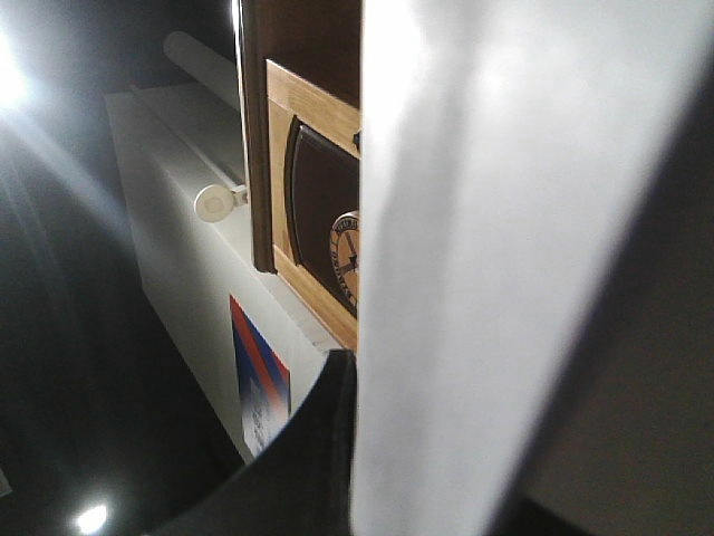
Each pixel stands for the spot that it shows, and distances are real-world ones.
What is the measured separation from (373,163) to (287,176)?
2.806 ft

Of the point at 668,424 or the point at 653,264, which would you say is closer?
the point at 653,264

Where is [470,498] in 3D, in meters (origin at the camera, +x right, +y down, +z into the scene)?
(0.015, 0.033, 0.074)

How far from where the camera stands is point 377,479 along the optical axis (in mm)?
92

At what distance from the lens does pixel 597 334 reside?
0.206 ft

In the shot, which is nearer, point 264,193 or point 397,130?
point 397,130

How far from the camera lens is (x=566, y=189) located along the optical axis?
0.055m

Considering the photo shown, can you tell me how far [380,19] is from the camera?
81 millimetres

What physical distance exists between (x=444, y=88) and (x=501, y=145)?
1.2 cm

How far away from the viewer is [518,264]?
0.203 feet

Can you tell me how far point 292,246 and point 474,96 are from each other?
928 millimetres

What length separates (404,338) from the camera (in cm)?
8.2

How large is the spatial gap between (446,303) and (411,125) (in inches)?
0.97

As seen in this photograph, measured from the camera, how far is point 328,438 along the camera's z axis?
3.33 inches

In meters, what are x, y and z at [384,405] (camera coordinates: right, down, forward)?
(0.004, 0.025, 0.090)

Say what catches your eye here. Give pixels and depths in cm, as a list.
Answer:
- paper (503, 222): 6.2 cm

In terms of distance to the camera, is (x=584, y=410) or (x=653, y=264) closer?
(x=653, y=264)

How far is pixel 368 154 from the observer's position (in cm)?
8.6
